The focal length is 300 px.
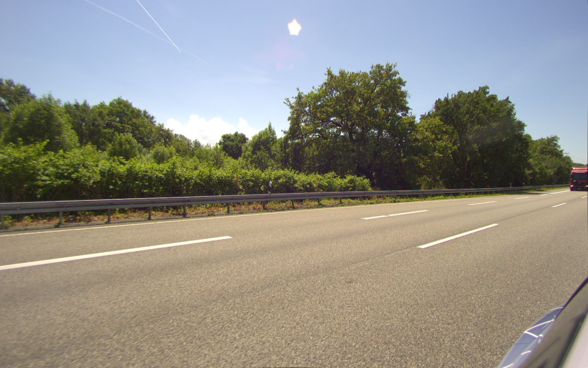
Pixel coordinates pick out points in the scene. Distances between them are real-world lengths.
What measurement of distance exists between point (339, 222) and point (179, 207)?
22.3 feet

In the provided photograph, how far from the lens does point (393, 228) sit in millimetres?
9351

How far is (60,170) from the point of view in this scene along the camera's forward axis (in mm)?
10812

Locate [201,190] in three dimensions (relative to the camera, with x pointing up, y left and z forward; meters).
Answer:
(-0.48, 4.55, 15.58)

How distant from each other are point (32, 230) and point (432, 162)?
109 feet

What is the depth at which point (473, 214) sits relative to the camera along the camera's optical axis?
1311cm

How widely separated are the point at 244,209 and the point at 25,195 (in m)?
8.05

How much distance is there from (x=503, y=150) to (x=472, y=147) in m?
7.62

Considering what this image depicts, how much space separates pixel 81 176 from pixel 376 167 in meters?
28.3

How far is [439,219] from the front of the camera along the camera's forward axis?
11.6 metres

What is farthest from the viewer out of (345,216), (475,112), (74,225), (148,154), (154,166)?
(475,112)

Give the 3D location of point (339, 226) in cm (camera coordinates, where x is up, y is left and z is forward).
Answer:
(-140, -156, 964)

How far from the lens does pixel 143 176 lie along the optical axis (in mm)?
13305

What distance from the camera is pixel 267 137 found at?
3833cm

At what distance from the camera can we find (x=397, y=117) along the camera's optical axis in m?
31.8

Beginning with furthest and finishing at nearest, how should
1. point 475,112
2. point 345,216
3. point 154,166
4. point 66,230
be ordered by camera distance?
point 475,112, point 154,166, point 345,216, point 66,230

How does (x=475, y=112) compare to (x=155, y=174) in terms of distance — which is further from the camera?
(x=475, y=112)

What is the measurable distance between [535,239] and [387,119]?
26.4 meters

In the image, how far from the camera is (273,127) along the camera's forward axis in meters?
42.1

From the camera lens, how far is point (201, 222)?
33.9ft

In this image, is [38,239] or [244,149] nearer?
[38,239]

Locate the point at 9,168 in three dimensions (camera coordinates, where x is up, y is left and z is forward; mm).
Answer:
(357, 8926, 9660)
